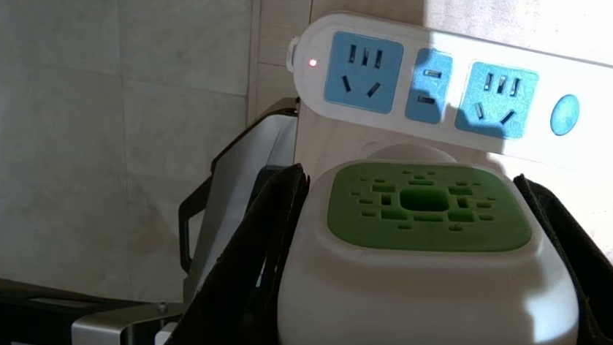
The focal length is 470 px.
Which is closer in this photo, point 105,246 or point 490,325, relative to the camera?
point 490,325

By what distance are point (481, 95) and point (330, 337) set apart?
184 millimetres

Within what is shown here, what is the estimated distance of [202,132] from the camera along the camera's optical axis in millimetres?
1257

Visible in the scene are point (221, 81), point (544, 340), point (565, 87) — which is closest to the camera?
point (544, 340)

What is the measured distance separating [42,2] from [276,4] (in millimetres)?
574

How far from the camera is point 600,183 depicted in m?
0.25

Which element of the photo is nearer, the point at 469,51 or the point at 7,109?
the point at 469,51

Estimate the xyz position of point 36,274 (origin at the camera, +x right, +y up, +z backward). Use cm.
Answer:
(-81.1, -31.3, -152.1)

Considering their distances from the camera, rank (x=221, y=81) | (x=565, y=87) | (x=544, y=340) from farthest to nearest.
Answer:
(x=221, y=81)
(x=565, y=87)
(x=544, y=340)

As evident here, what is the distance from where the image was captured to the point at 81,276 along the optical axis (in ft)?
4.86

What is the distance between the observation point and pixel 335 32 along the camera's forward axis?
233 mm

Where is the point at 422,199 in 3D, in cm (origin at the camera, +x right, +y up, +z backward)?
(2.2, -0.5, -8.9)

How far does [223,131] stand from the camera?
1.24 m

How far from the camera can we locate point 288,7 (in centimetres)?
112.9

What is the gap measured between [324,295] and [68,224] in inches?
60.11

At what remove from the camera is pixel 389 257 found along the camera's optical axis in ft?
0.24

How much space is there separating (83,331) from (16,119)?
1051 mm

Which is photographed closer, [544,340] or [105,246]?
[544,340]

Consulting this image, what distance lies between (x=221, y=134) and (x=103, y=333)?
0.78 metres

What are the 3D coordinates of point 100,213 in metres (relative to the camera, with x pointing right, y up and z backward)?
(-0.570, -0.119, -1.399)

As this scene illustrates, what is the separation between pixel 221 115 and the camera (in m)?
1.23

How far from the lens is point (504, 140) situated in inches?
8.90
